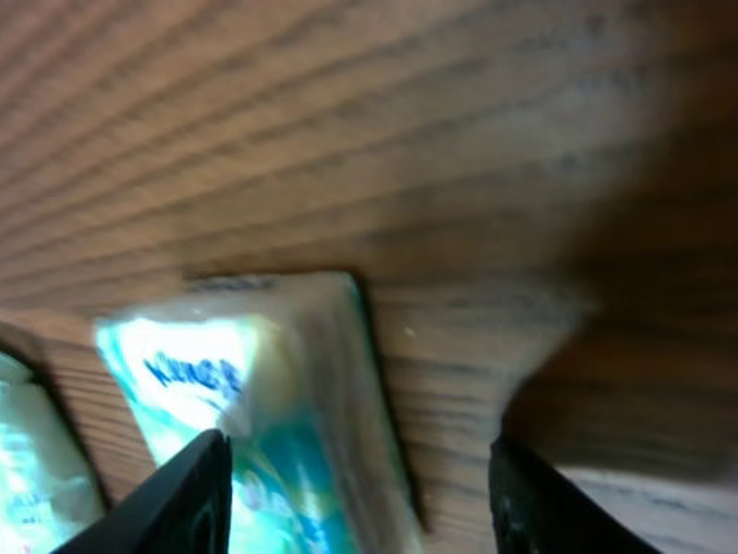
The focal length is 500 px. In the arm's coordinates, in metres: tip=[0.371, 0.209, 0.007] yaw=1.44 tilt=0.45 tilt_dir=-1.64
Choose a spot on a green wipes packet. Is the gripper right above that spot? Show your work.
Green wipes packet: pixel (240, 359)
Spot straight below the gripper: (374, 453)
Gap right in the image ~ -0.020 m
Gap up in the image ~ 0.023 m
Image right, in the arm's axes = (cos(yaw), sin(yaw)) = (cos(1.44), sin(1.44)) = (0.130, 0.991)
Image up, in the arm's axes = (-sin(yaw), cos(yaw)) = (-0.991, 0.130)
Move = gap right * image right + gap up * image up = -0.020 * (0.130, 0.991) + 0.023 * (-0.991, 0.130) = (-0.025, -0.017) m
New position = tip + move = (0.371, 0.209) + (-0.025, -0.017) = (0.346, 0.192) m
Distance to move = sqrt((-0.025)**2 + (-0.017)**2) = 0.030 m
Lined up (within 0.02 m)? 0.030 >= 0.02, so no
